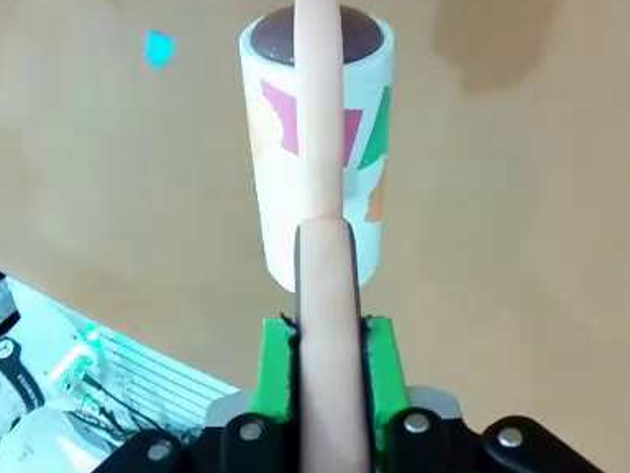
Prompt: Which is at less depth: the lint roller at pixel column 319, row 148 or the surface at column 110, row 191? Answer in JSON.
Response: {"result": "lint roller at pixel column 319, row 148"}

Prompt: Looking at this photo, what's the depth of the surface at column 337, row 463, in m? Answer in JSON.
Response: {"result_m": 0.112}

Prompt: Please identify which of the surface at column 512, row 145 and the surface at column 166, row 7 is nearest the camera. Answer in JSON.
Response: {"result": "surface at column 512, row 145"}

Prompt: distance camera the surface at column 342, row 416
(Unit: m) Answer in JSON.
Response: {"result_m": 0.120}

Prompt: Find the depth of the surface at column 74, row 376. (Unit: m) Answer in JSON.
Response: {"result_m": 0.872}

Prompt: Work out how far the lint roller at pixel column 319, row 148 is from the surface at column 512, row 145. (Unit: m) Answer in JSON.
Response: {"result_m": 0.183}

Prompt: does the camera sit more than 0.78 m from the surface at column 135, row 281
Answer in JSON.
Response: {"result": false}

Prompt: Can you measure the surface at column 74, row 376 to the surface at column 135, row 281, in m? Answer in JSON.
Response: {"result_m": 0.413}

